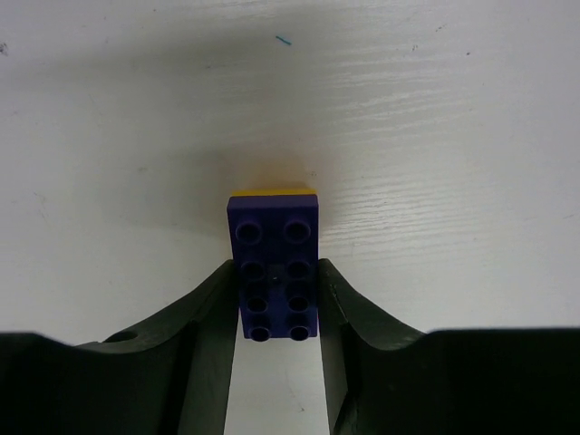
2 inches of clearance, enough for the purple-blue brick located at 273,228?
Yes
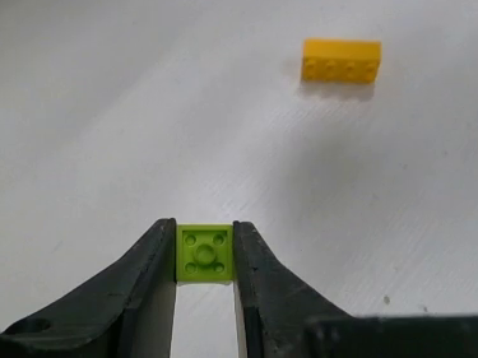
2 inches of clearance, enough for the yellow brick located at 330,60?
Yes
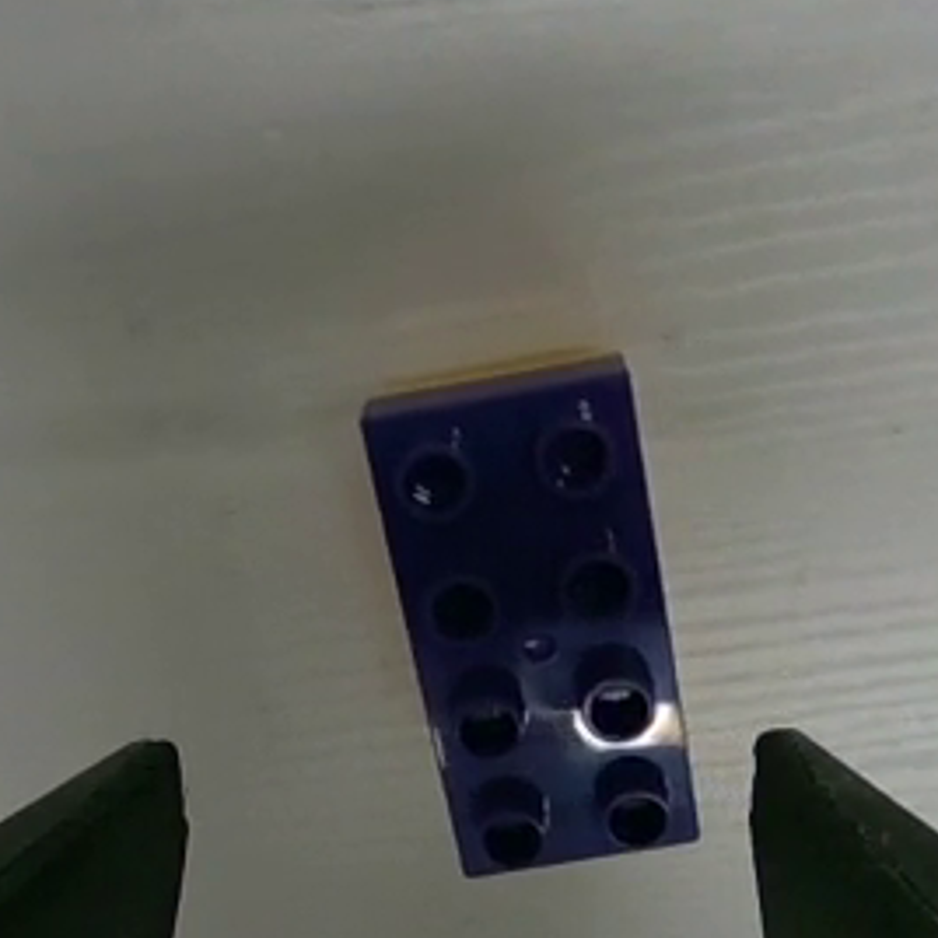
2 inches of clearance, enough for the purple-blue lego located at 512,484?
Yes
